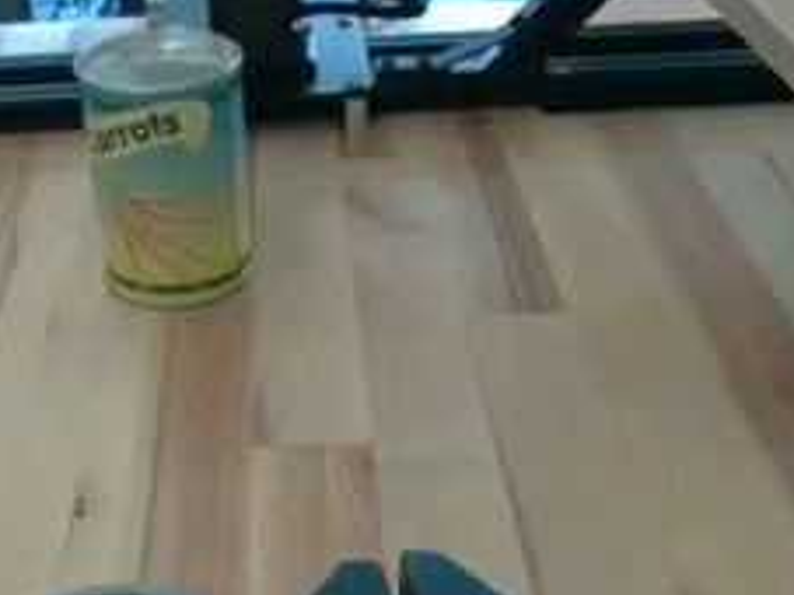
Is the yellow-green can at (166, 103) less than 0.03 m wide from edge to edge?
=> No.
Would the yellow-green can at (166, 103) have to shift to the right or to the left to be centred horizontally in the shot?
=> right
